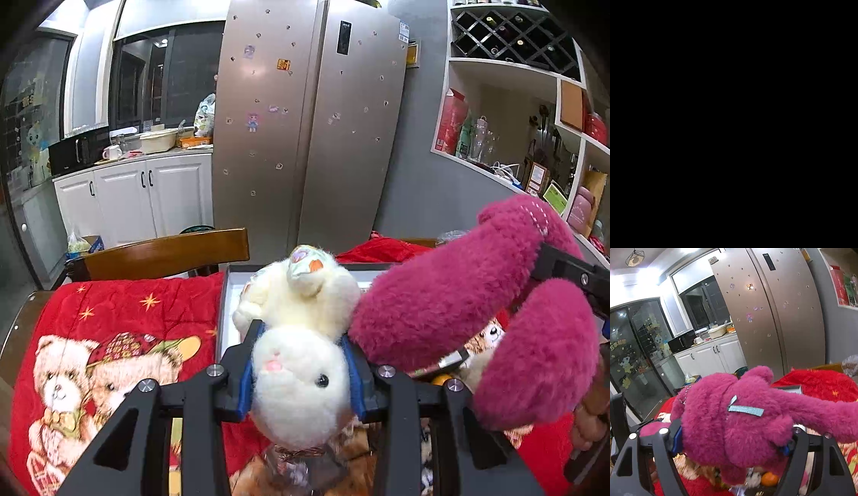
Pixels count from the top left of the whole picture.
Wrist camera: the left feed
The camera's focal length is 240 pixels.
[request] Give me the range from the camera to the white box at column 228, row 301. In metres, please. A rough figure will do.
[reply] Roughly 0.31 metres.
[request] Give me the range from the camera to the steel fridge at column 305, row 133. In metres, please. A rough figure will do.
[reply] Roughly 0.96 metres.
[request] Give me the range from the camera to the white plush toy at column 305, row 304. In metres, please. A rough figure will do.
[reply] Roughly 0.11 metres.
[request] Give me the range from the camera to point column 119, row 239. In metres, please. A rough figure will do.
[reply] Roughly 1.37 metres.
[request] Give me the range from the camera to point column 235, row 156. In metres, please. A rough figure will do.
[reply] Roughly 0.95 metres.
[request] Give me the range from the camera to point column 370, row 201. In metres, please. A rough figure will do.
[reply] Roughly 1.25 metres.
